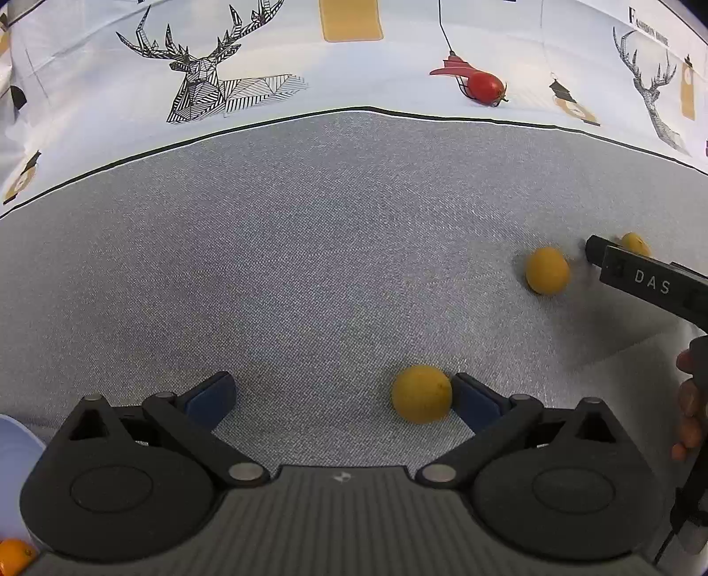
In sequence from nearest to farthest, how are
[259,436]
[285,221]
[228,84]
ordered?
[259,436], [285,221], [228,84]

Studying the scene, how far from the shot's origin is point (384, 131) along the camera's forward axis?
0.665 feet

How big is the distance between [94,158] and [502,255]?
0.320 meters

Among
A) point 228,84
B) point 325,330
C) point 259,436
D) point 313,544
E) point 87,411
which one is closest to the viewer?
point 313,544

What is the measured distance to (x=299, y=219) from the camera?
0.173 metres

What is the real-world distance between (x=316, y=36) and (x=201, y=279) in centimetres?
26.1

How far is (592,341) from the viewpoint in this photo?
5.79 inches

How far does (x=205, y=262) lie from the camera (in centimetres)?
16.2

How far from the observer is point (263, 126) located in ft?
0.671

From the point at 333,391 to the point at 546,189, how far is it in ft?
0.628

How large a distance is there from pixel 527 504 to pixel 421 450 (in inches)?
3.36

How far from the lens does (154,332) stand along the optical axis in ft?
0.479

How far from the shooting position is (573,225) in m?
0.178

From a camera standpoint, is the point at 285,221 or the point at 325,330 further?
the point at 285,221

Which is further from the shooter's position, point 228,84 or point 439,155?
point 228,84

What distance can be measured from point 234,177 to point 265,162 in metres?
0.021

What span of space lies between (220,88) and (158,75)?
3.71 inches

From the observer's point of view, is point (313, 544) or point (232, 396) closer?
point (313, 544)

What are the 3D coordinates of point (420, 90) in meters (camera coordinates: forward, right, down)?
(0.223, 0.059, -0.166)

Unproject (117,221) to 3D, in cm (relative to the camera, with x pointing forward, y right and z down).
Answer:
(17.4, -15.1, -4.9)

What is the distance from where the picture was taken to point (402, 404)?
0.128 m

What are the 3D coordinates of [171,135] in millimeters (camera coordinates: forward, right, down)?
(205, -134, -123)

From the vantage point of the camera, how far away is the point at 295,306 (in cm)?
15.3
